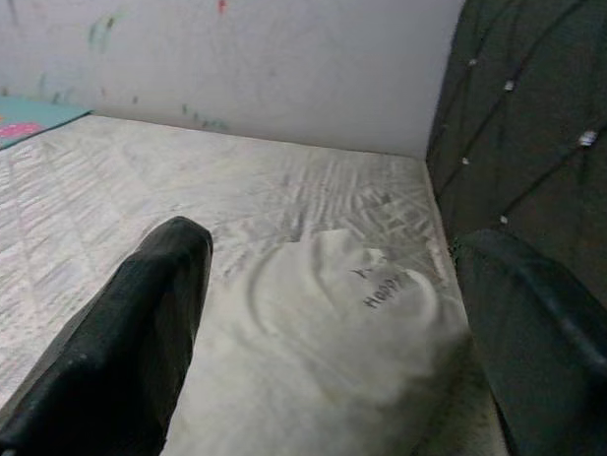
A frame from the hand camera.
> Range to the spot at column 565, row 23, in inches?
20.7 inches.
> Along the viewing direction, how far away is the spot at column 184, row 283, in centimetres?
The camera is 7.8 centimetres from the spot at column 184, row 283.
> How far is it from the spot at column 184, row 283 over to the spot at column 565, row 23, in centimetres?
~64.1 centimetres
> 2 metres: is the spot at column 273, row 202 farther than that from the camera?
No.
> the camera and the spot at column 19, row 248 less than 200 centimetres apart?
Yes.
